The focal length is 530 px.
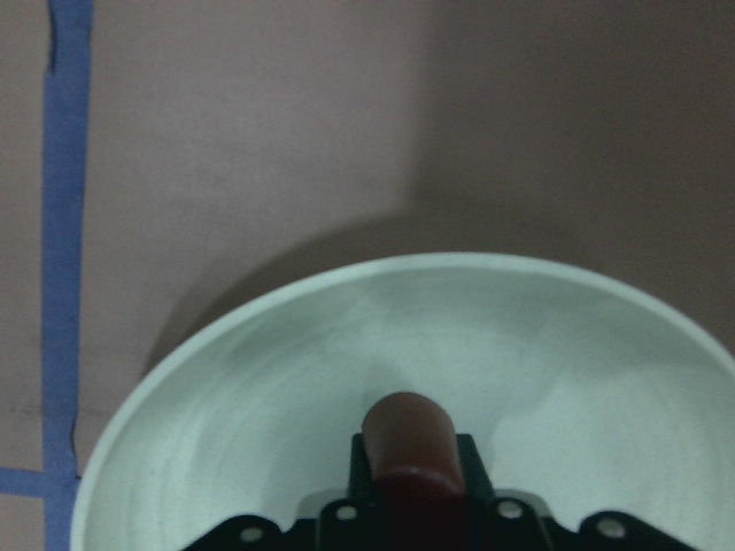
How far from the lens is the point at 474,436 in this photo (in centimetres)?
15.9

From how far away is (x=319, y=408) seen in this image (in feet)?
0.502

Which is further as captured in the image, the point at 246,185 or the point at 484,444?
the point at 484,444

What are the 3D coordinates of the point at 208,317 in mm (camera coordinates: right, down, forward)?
(-45, 12, 145)

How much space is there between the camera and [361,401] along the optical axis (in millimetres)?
153

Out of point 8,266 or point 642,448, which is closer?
point 8,266

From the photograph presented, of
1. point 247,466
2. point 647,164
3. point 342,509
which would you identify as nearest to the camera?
point 342,509

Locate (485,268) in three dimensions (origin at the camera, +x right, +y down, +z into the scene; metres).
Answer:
(0.025, -0.001, 0.117)

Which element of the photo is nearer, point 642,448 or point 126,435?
point 126,435

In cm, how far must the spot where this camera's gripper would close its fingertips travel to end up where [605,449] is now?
6.0

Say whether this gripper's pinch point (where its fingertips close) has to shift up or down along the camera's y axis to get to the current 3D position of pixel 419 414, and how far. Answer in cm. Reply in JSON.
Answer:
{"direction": "up", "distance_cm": 2.1}

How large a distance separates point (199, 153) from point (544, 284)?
8.9cm

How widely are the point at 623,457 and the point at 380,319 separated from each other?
9.0 centimetres

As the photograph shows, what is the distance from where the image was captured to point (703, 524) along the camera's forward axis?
0.165 meters

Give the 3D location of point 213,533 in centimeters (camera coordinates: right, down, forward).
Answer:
(-3.2, 5.2, 10.6)

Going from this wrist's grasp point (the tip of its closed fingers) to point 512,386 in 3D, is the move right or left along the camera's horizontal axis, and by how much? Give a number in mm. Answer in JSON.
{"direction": "right", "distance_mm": 29}

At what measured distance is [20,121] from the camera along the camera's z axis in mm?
125

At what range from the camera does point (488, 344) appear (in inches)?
5.82

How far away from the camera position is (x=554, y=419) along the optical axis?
0.519ft

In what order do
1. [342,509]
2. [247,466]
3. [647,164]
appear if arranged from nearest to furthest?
[342,509]
[647,164]
[247,466]

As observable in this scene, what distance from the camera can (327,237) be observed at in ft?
0.453

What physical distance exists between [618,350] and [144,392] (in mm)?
122

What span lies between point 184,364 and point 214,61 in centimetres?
7.0

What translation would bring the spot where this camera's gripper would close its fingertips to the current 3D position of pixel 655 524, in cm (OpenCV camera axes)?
(8.0, 2.2, 1.1)

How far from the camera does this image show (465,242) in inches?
5.54

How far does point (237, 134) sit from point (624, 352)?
0.382 feet

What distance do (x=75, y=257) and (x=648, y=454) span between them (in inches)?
6.83
